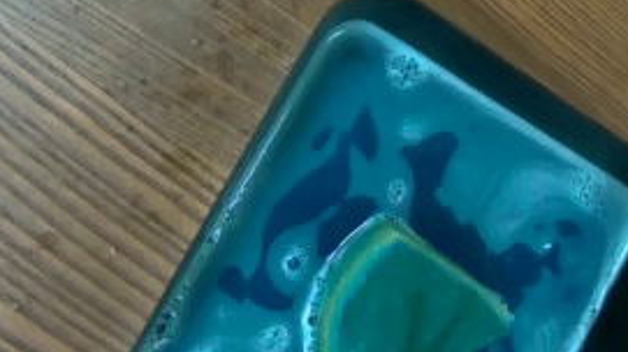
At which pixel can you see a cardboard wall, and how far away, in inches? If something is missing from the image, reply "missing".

missing

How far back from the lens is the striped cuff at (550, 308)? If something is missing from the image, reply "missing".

missing

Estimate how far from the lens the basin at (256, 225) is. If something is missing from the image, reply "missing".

About 11.8 inches

